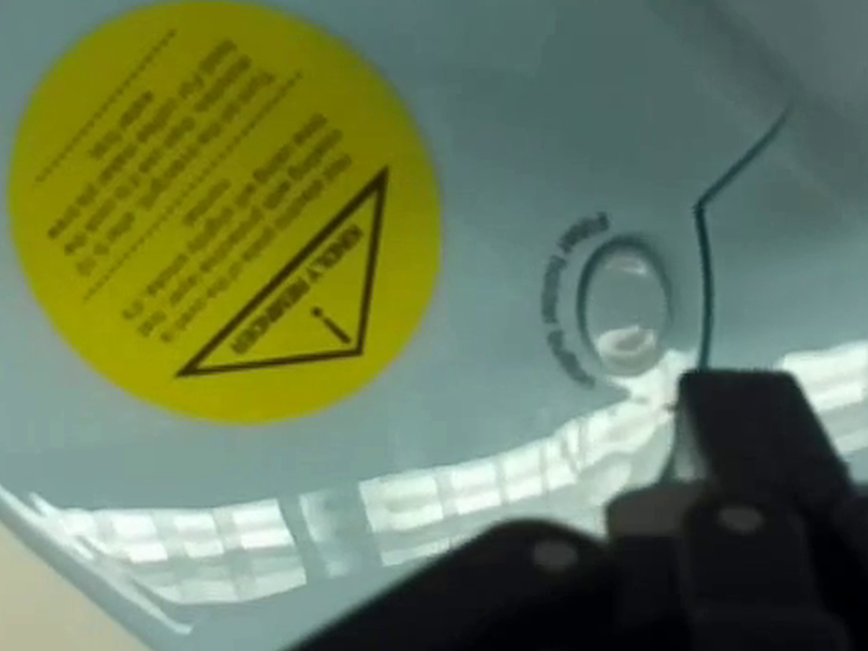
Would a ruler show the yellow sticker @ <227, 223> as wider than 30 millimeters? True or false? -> True.
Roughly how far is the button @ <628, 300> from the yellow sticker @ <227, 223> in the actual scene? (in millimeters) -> 60 millimeters.
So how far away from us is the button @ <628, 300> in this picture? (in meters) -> 0.196 meters.
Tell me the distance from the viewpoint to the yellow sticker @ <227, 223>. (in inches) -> 7.8 inches.
